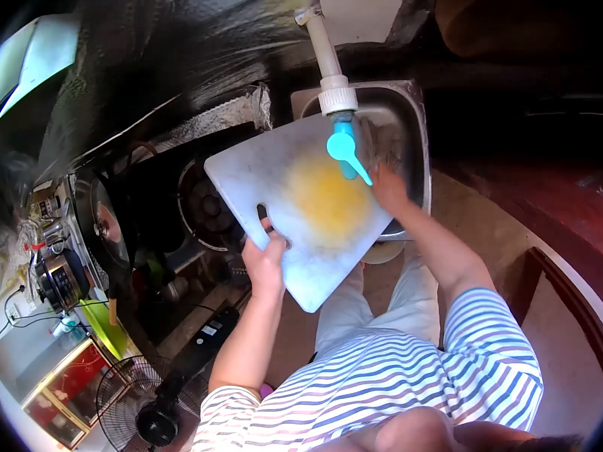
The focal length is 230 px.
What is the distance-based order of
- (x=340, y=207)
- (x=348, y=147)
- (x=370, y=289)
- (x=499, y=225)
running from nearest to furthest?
1. (x=348, y=147)
2. (x=340, y=207)
3. (x=499, y=225)
4. (x=370, y=289)

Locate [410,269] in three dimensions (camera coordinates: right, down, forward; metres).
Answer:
(0.339, 0.135, 0.655)

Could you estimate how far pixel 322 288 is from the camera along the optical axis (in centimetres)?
37.7

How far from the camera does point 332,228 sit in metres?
0.412

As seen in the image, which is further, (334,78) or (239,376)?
(239,376)

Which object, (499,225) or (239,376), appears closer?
(239,376)

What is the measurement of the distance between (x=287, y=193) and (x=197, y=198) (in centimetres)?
25.5

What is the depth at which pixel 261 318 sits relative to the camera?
32.0 cm

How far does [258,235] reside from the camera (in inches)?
13.59

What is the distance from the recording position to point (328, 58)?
22.2 cm

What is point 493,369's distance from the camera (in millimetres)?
119

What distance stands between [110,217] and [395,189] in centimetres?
83.1

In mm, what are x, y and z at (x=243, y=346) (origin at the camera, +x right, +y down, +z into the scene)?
(-90, 184, 313)

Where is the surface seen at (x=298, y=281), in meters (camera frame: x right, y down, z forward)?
(-0.005, 0.087, 0.362)

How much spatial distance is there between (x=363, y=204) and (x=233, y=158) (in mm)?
272

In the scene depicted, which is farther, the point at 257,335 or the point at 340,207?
the point at 340,207

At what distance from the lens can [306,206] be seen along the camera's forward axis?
1.299ft

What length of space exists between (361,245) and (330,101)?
29.2 centimetres

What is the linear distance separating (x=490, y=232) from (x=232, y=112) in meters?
1.237

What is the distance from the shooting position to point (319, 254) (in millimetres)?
392

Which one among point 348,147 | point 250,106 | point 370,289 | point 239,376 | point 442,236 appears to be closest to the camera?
point 348,147

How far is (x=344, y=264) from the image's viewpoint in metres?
0.414

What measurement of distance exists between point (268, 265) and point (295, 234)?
0.077 meters
